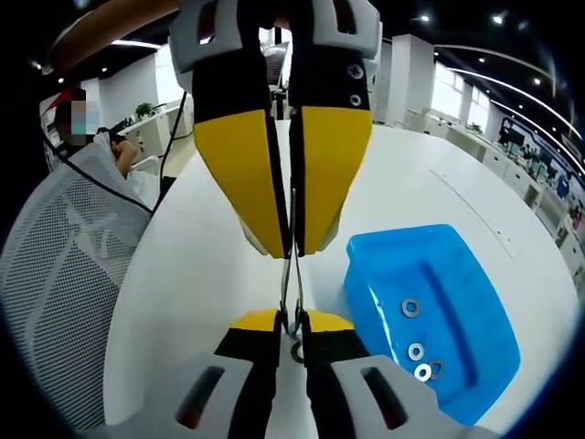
what is distance of point <289, 234> to the camera
Roughly is fine. Write numbers in words. Answer: Sixty-six millimetres.
I'm checking: point <176, 111> further than 1600 millimetres from the camera? (Y/N) Answer: Y.
Estimate the distance that separates point <429, 100> and point <421, 193>. Roughly is fine. Write numbers in words. Answer: Four thousand six hundred twenty millimetres.
Quick sanity check: point <429, 100> more than 5900 millimetres out from the camera? (Y/N) Answer: N.
Please tell me the depth of point <366, 203> as seen from the camera. Roughly is fine. Write numbers in words. Answer: Two hundred sixty-one millimetres.
Depth of point <350, 195> from the viewer? Roughly is fine. Write numbers in words. Answer: Two hundred seventy-five millimetres.
Need depth of point <421, 193> from the camera. Roughly is fine. Write numbers in words. Answer: Two hundred ninety-three millimetres.
